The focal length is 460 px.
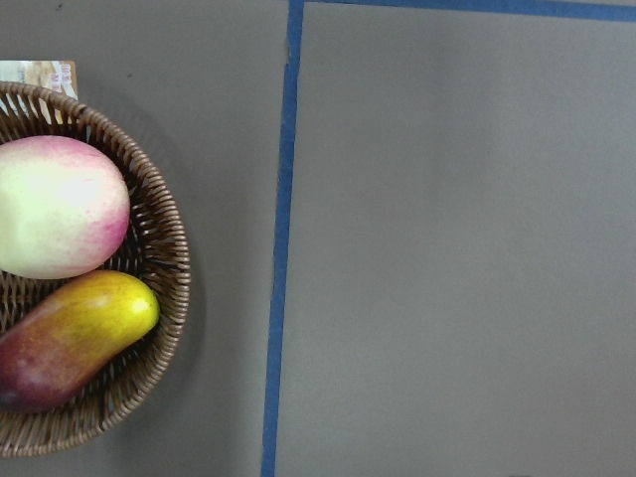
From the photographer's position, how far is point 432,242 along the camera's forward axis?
0.32m

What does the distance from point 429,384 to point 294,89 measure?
225 millimetres

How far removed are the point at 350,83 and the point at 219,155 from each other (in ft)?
0.33

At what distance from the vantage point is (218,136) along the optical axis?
0.31 meters

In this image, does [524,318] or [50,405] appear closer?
[50,405]

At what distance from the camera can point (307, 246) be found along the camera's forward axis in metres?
0.32

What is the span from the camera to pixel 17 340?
0.865 feet

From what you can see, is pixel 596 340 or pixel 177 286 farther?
pixel 596 340

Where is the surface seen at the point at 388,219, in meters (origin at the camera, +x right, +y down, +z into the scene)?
(0.047, -0.012, 0.316)

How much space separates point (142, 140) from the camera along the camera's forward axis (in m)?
0.31

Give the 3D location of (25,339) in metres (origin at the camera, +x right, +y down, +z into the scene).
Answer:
(-0.169, 0.059, 0.264)

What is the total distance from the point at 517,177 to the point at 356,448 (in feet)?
0.73

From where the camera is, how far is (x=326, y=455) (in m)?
0.33

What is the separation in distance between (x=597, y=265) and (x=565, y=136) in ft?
0.30

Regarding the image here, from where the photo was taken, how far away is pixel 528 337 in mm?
322

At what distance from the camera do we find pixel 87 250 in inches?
10.07

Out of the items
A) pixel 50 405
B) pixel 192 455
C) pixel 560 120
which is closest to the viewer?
pixel 50 405

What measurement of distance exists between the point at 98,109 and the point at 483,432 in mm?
351

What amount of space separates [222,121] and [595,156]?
254 mm

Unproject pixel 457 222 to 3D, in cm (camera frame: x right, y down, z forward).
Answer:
(9.5, -1.0, 31.6)

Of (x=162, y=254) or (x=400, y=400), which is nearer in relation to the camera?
(x=162, y=254)

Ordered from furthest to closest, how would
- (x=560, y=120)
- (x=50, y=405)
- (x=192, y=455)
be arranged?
(x=192, y=455) → (x=560, y=120) → (x=50, y=405)

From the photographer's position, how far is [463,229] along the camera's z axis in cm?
31.6
